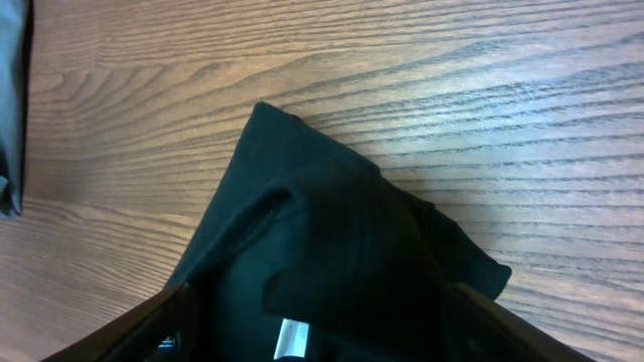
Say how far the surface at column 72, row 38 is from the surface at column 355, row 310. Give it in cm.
36.2 cm.

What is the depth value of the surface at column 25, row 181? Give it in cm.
33.2 cm.

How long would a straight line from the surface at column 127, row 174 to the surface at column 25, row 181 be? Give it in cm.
14.8 cm.

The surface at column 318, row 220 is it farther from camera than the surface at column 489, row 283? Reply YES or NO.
NO.

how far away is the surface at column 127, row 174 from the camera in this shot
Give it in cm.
27.7 cm.

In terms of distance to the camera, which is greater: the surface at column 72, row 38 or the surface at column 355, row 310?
The surface at column 72, row 38.

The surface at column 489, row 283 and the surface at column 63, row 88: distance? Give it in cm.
38.8 cm.

